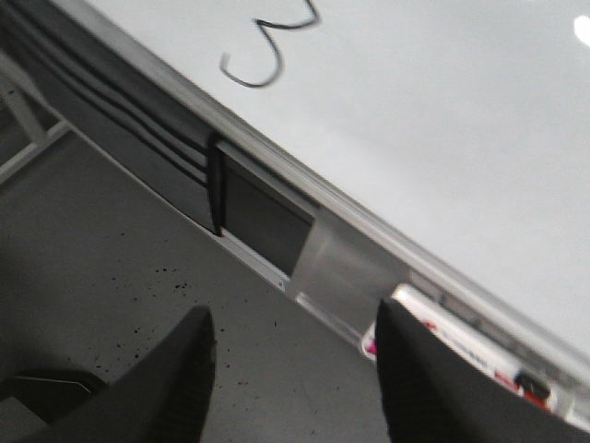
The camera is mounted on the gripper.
Are the camera and point x=325, y=146 separated by more than 70 centimeters? Reply YES or NO.
=> NO.
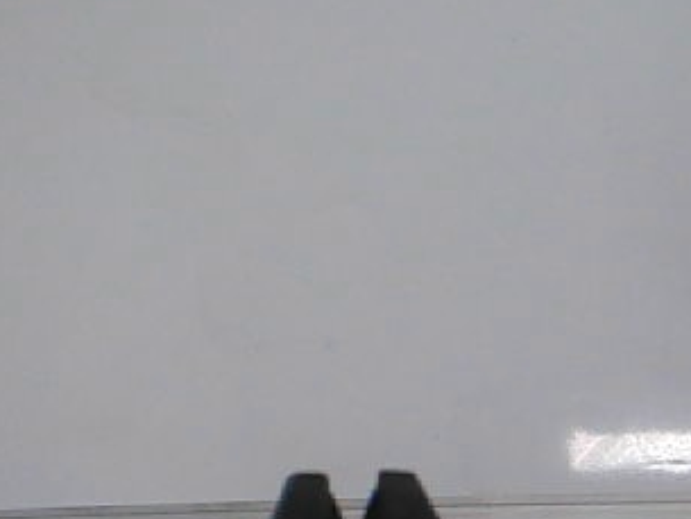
Are the camera and point x=266, y=202 separated by more than 20 centimeters? Reply YES or NO.
=> YES.
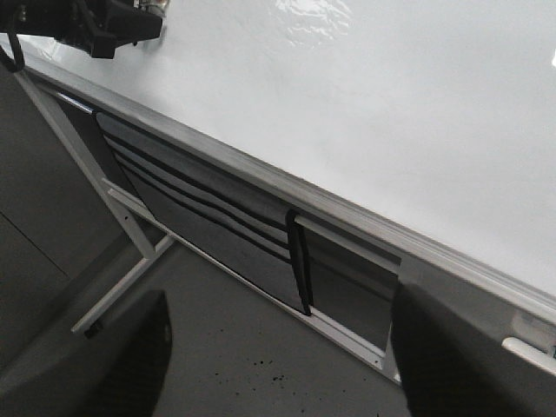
Are the camera and point x=382, y=66 separated by more than 13 centimeters? Reply YES or NO.
=> YES.
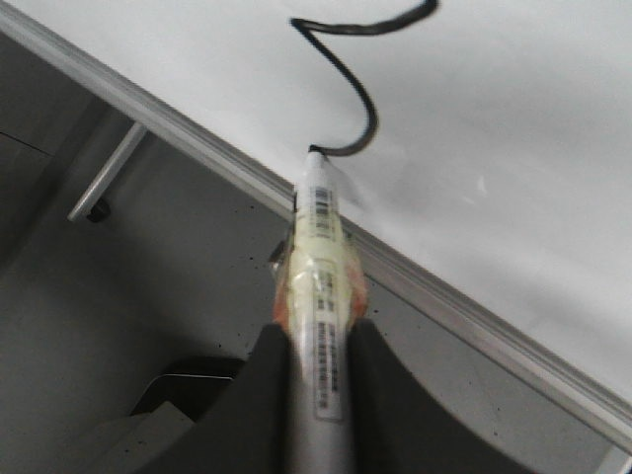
Are the camera and point x=283, y=410 separated by more than 5.6 centimeters? Reply YES or NO.
=> YES.
